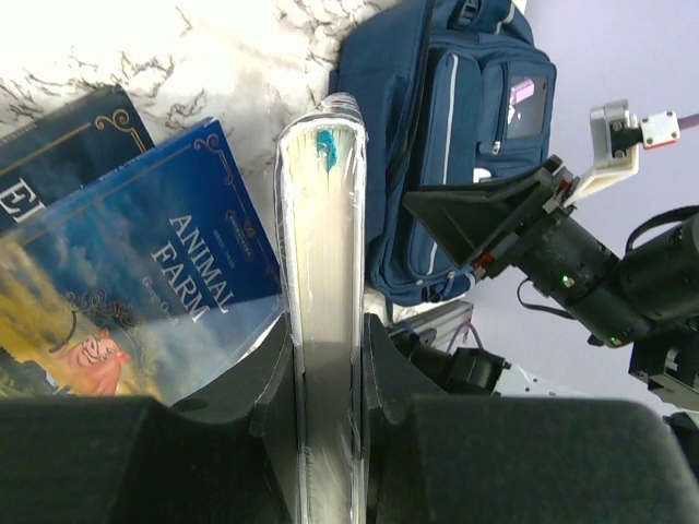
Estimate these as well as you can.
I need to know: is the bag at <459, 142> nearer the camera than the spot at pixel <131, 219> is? no
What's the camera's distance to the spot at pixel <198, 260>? That's 0.257 m.
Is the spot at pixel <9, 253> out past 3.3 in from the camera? yes
